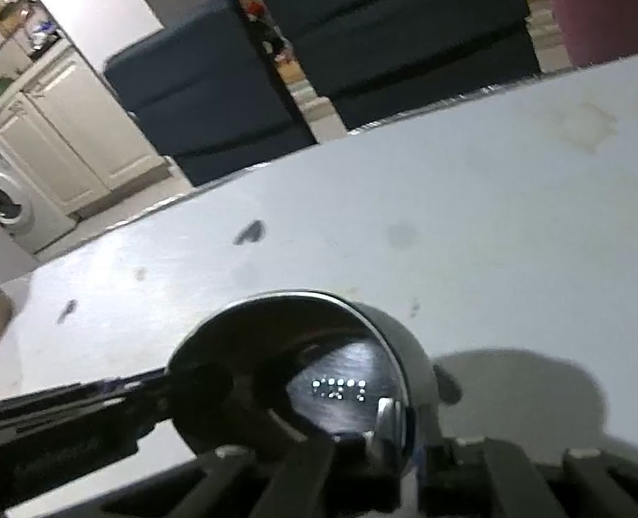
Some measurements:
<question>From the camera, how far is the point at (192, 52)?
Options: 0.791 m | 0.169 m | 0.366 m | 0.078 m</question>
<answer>0.791 m</answer>
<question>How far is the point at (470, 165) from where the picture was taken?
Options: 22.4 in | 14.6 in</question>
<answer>14.6 in</answer>
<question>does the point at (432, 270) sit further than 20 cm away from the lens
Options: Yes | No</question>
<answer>Yes</answer>
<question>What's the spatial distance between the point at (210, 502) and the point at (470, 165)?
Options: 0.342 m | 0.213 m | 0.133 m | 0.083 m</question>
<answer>0.342 m</answer>
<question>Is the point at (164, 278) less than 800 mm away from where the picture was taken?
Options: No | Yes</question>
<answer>Yes</answer>
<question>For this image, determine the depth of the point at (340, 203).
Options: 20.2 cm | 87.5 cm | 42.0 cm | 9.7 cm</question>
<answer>42.0 cm</answer>
